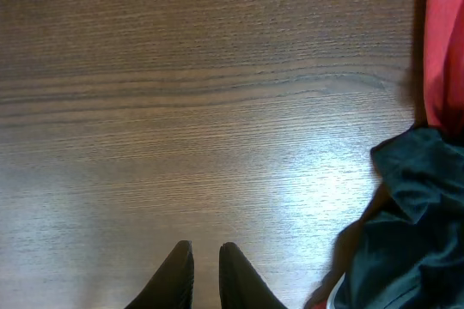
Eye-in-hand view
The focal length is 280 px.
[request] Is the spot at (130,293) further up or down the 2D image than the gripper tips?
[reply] down
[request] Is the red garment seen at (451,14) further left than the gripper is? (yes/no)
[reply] no
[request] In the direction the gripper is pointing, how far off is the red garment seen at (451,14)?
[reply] 137 mm
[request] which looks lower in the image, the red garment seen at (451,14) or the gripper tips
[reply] the gripper tips
